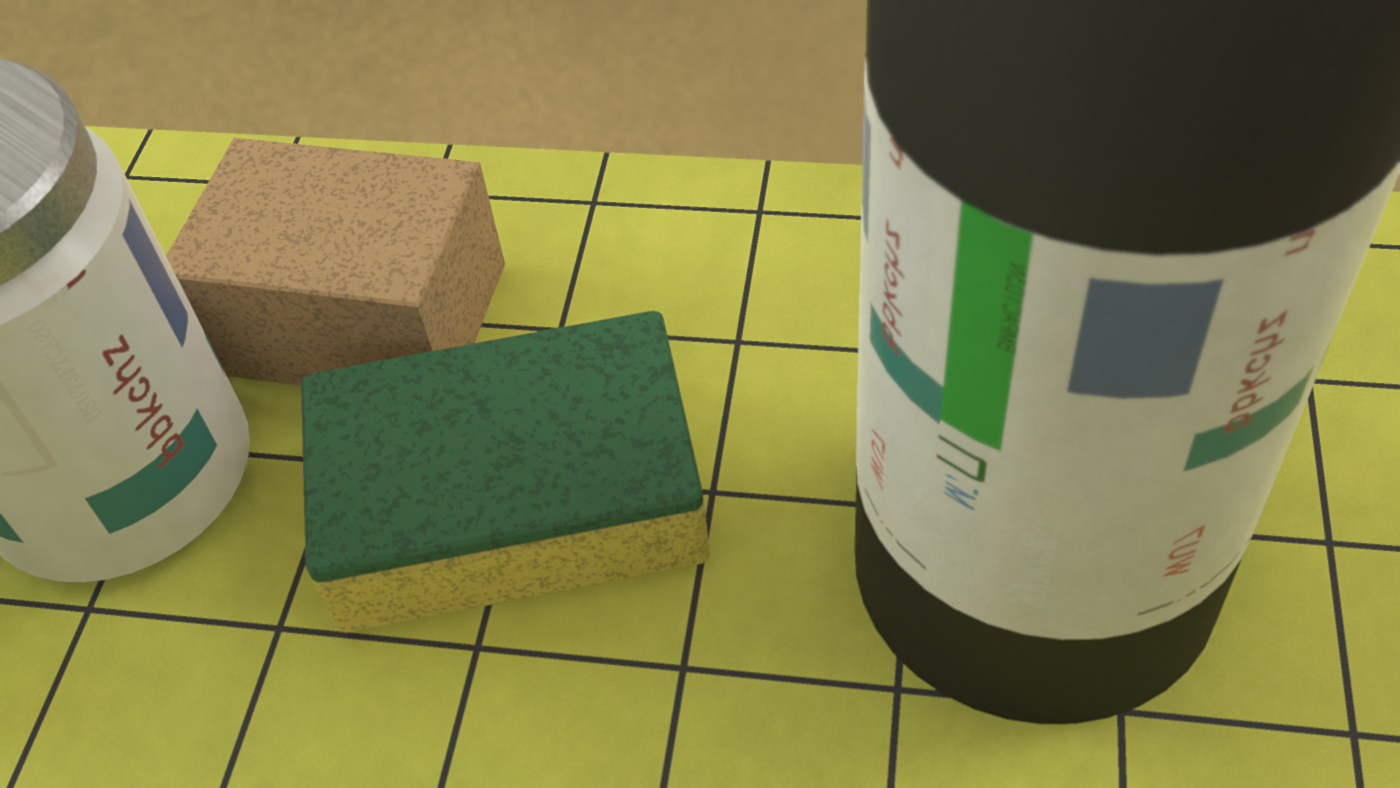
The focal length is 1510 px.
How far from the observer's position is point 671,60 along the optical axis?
1734mm

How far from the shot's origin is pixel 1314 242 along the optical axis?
0.739ft

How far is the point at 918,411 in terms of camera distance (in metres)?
0.279

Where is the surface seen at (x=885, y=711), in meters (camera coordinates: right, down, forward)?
(0.043, 0.073, 0.347)

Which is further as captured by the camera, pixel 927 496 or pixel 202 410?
pixel 202 410

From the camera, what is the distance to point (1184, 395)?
0.247m

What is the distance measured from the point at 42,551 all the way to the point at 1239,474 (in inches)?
10.80

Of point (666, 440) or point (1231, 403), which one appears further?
point (666, 440)

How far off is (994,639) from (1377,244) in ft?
0.625

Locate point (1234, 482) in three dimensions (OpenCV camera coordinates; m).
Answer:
(0.098, 0.016, 0.277)

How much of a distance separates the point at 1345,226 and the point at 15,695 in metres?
0.313

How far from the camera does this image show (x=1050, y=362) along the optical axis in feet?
0.804

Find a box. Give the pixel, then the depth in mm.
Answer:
(336, 257), 390 mm

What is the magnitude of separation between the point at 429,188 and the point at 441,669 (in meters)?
0.128

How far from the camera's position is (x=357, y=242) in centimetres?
39.3

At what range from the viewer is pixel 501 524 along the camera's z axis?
350mm

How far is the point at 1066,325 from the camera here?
0.237 metres
